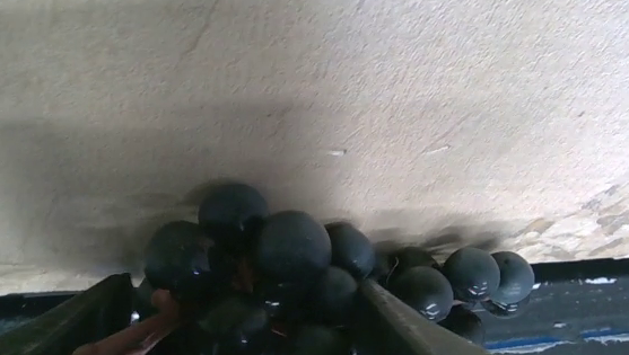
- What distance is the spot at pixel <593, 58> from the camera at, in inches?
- Approximately 5.1 inches.
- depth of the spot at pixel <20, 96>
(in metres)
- Approximately 0.093 metres.
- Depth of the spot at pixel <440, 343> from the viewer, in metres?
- Approximately 0.092 metres.
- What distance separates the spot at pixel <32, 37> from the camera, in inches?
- Approximately 3.4 inches.
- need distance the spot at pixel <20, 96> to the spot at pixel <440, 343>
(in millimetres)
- Approximately 95 millimetres.
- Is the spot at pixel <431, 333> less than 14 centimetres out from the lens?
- Yes.
